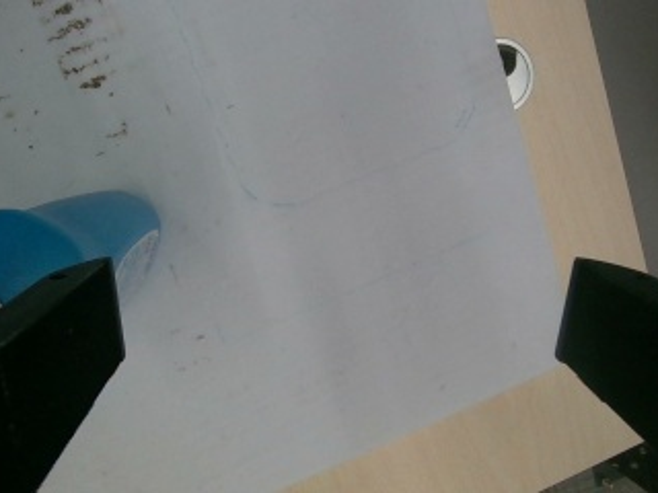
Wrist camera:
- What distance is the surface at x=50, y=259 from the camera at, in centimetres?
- 12.0 cm
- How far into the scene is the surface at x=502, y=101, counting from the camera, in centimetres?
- 32.8 cm
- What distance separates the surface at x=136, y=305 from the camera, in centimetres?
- 29.1 cm
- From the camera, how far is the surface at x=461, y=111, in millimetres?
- 323 mm
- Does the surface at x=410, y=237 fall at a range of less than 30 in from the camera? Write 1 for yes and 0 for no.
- 1
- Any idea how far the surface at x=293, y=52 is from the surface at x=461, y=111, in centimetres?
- 12.5 cm
